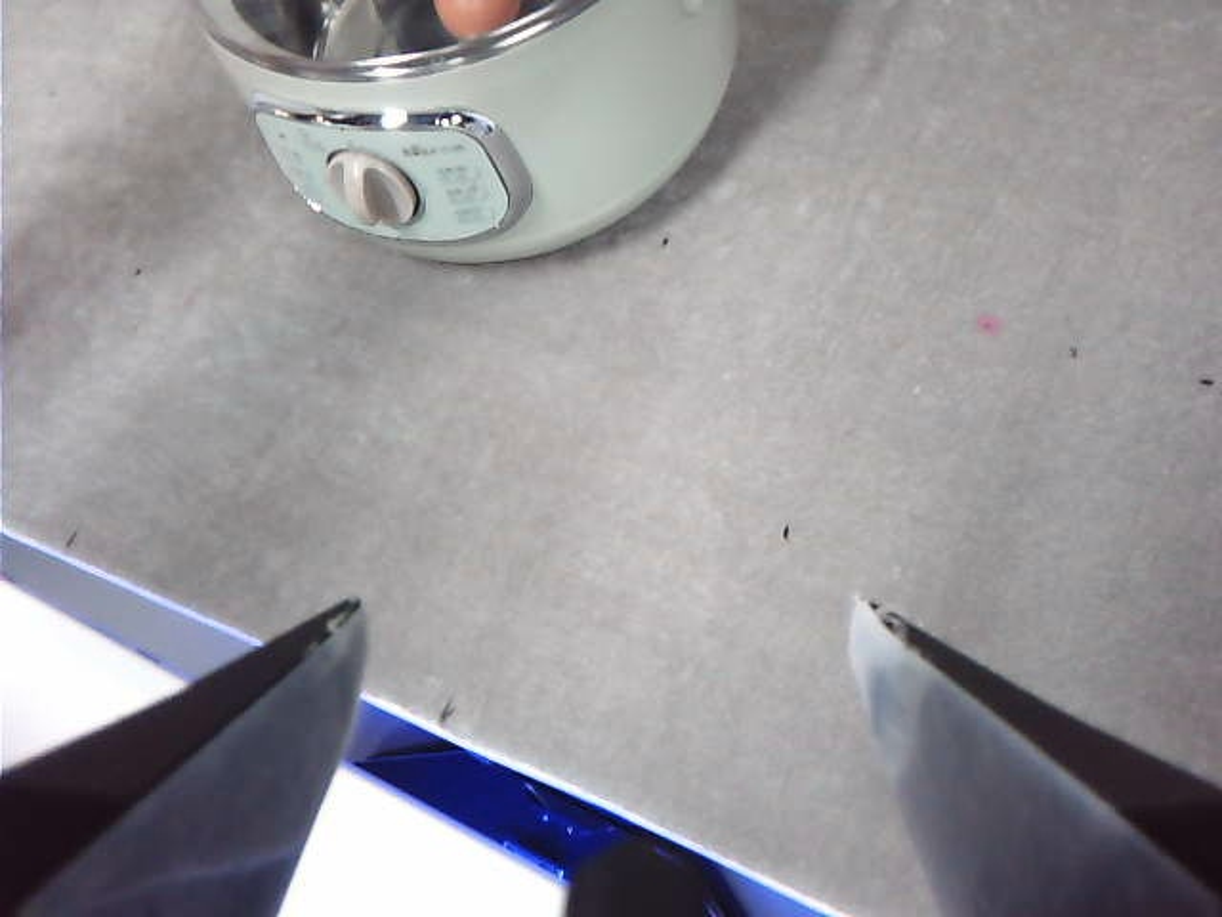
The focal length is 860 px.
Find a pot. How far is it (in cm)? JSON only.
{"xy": [556, 136], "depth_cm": 35.6}
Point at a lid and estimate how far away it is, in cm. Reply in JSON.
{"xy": [356, 29], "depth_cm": 43.6}
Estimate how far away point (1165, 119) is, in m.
0.411
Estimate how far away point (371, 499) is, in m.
0.404
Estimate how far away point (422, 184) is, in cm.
36.0
